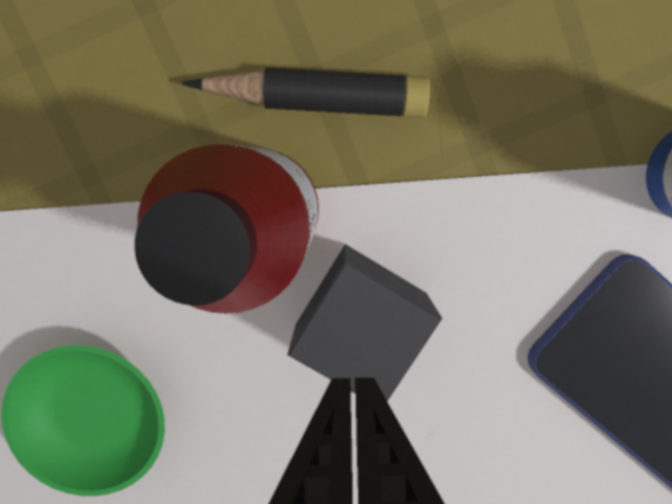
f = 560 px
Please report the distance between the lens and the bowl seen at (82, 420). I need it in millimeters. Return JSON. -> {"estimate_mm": 282}
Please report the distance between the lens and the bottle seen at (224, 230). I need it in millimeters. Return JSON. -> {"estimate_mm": 146}
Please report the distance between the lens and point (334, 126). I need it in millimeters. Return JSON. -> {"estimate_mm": 263}
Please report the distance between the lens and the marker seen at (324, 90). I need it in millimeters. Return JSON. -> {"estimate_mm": 243}
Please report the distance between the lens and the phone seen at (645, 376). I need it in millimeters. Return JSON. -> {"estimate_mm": 270}
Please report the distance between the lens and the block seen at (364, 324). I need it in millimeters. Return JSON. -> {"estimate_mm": 228}
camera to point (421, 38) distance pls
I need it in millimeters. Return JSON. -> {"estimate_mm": 256}
